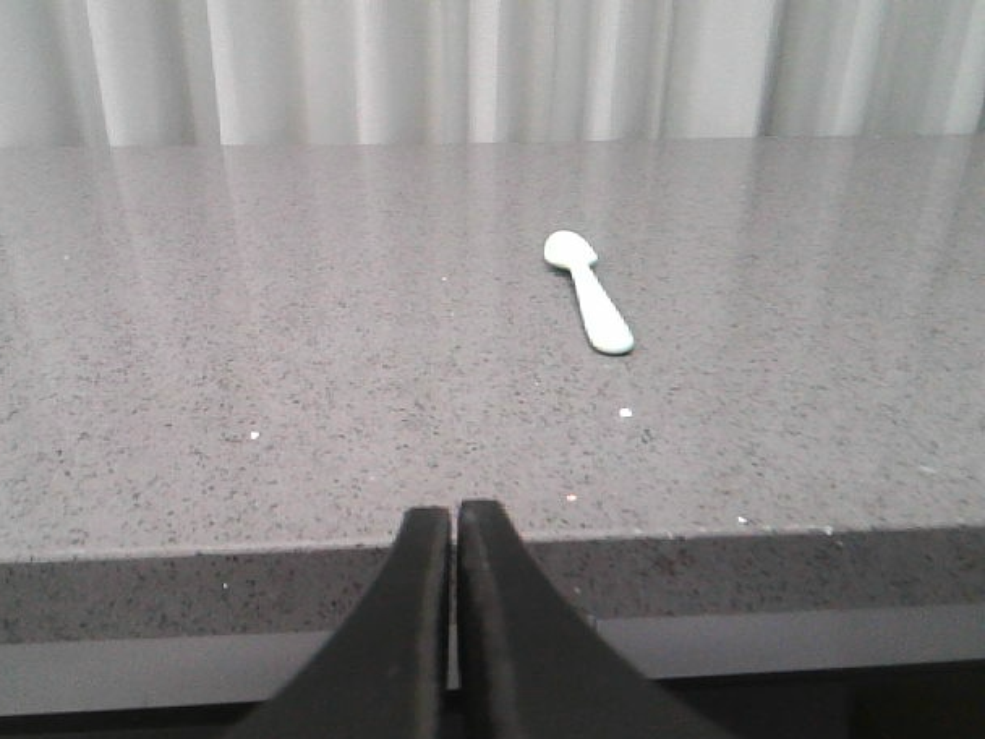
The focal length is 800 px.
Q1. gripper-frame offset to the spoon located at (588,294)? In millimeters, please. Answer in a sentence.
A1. The TCP reaches the spoon located at (588,294) after a tool-frame translation of 85 millimeters to the right, 61 millimeters down and 329 millimeters forward.

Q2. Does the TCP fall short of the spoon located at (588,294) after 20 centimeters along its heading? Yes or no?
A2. Yes.

